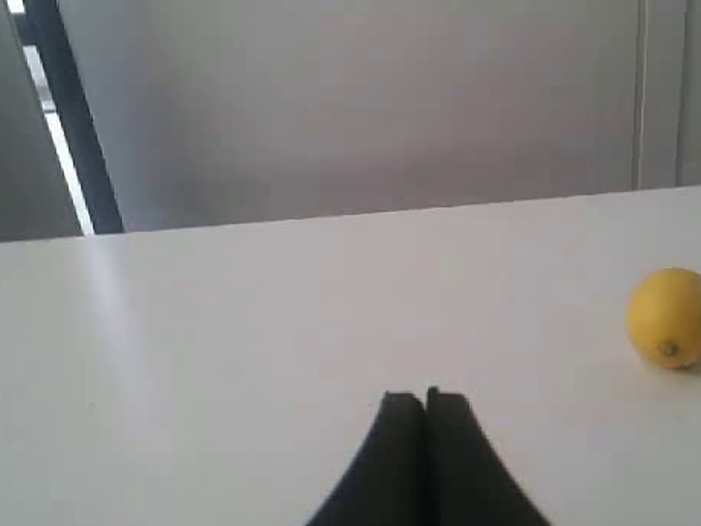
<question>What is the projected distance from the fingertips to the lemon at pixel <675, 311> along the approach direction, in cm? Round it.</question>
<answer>30 cm from the fingertips.</answer>
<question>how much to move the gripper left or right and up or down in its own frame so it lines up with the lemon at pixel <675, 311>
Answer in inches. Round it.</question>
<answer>The alignment correction needed for the lemon at pixel <675, 311> in gripper coordinates is 6 in right and 5 in down.</answer>
